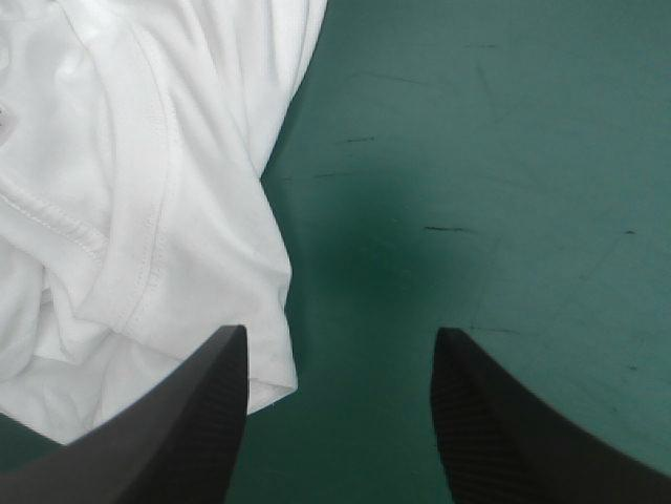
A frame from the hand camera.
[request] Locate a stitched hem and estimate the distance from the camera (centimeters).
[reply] (158, 210), 20.7 centimeters
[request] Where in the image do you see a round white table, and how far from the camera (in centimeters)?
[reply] Round white table not visible
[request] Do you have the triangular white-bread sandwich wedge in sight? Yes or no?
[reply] No
